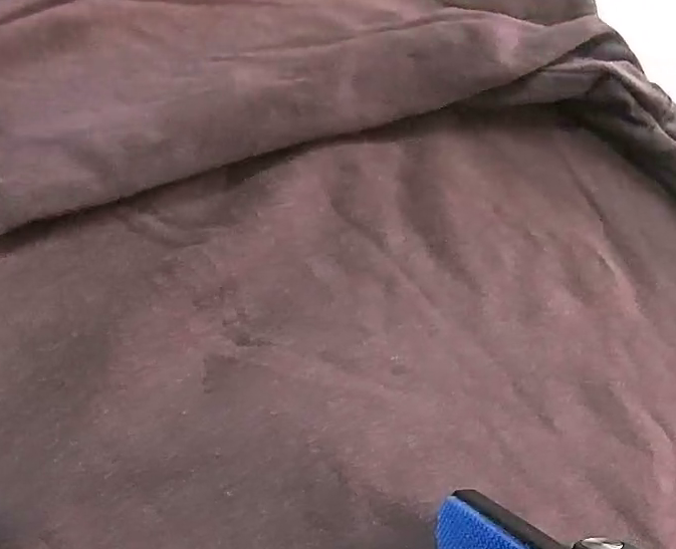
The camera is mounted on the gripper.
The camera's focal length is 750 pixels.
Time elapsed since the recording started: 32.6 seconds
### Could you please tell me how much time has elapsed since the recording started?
32.6 seconds

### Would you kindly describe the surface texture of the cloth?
Wrinkled and creased

### How far does the maroon shirt at (225, 264) sit from point (152, 28)? Tell me briefly.
Around 0.079 m.

### How far off is point (443, 237) from whoever took this picture? Tell me briefly.
Roughly 0.189 m.

### Is the maroon shirt at (225, 264) more in the foreground than point (152, 28)?
yes

### Please tell me the depth of point (317, 264) as seen from the camera. Answer in a sentence.
It's about 0.175 m away.

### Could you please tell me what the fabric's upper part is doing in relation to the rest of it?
The upper part of the fabric is folded over and lies on top of the lower part.

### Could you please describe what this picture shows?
A close-up of a rumpled, dusky purple-brown cloth garment, with a blue and black gripper tip at the bottom edge.

